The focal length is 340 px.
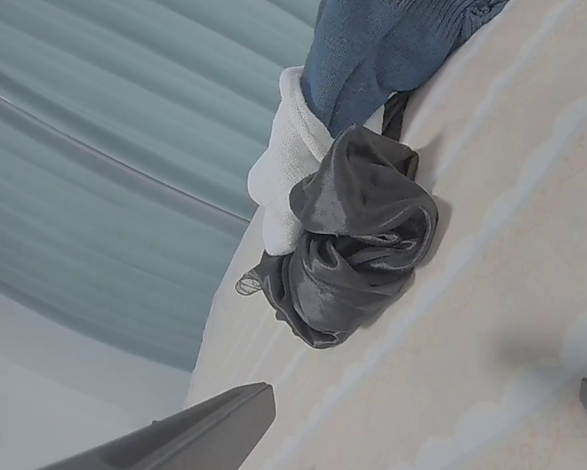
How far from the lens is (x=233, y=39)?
1.363 meters

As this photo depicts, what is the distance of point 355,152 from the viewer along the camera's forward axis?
210 millimetres

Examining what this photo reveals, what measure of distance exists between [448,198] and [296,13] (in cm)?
141.2

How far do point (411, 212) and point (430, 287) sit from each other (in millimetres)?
43

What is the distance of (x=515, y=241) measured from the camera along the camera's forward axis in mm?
122

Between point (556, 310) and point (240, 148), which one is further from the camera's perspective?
point (240, 148)

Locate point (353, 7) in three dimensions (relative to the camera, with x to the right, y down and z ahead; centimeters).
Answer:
(3.6, -17.8, 23.2)

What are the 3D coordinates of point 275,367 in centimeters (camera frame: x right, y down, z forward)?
(-2.6, 14.8, 38.1)

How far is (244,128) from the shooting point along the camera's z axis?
159.3 centimetres

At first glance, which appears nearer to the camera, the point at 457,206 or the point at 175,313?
the point at 457,206

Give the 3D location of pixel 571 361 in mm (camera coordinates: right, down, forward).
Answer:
(85, 44, 79)

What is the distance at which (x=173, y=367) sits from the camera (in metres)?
2.729

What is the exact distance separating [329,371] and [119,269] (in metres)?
2.213

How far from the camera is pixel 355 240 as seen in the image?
0.653 ft

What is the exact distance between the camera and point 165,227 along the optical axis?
1953 millimetres

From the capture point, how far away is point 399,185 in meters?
0.201

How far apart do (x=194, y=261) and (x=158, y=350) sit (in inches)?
39.36

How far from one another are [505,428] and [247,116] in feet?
5.292

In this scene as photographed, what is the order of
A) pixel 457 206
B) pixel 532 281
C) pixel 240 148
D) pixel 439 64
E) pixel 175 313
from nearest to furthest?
pixel 532 281 → pixel 457 206 → pixel 439 64 → pixel 240 148 → pixel 175 313

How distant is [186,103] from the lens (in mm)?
1544

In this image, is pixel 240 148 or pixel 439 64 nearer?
pixel 439 64

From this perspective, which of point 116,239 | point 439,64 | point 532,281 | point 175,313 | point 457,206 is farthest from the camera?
point 175,313

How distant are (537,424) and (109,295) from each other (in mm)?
2592
